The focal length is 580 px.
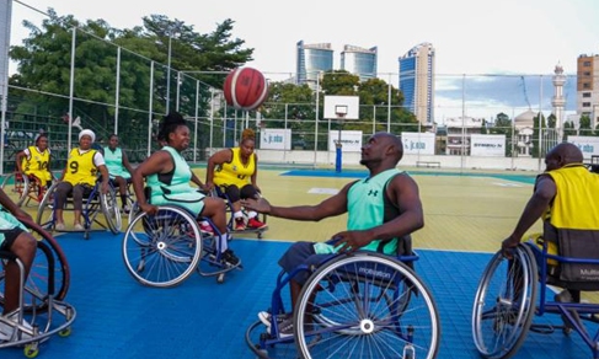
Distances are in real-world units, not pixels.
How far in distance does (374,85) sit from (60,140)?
81.0 feet

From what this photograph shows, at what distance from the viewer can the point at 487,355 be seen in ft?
9.52

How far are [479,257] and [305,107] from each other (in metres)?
25.1

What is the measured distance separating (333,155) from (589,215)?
960 inches

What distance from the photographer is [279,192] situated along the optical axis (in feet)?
41.0

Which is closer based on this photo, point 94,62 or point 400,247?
point 400,247

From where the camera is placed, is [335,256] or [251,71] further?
[251,71]

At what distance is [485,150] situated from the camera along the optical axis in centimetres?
2741

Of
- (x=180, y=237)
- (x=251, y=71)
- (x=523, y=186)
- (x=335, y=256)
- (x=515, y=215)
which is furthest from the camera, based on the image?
(x=523, y=186)

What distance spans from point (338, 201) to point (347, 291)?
0.47m

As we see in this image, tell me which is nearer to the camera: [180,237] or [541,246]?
[541,246]

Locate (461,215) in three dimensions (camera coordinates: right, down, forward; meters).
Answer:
(2.55, 0.57, 9.28)

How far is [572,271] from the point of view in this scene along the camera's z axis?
2.73m

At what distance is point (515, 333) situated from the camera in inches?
107

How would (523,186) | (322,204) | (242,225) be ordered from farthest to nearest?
(523,186)
(242,225)
(322,204)

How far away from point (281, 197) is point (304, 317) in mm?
8907

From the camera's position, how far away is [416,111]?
27.0 m

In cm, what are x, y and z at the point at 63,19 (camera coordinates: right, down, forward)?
(-867, -590, 2077)

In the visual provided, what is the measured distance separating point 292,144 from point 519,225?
81.2ft

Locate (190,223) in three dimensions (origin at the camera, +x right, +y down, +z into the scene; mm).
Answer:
(-802, 318, 4201)

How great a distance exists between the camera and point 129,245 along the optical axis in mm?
4779

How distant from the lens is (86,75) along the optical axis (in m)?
19.0

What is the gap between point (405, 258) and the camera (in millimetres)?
2488
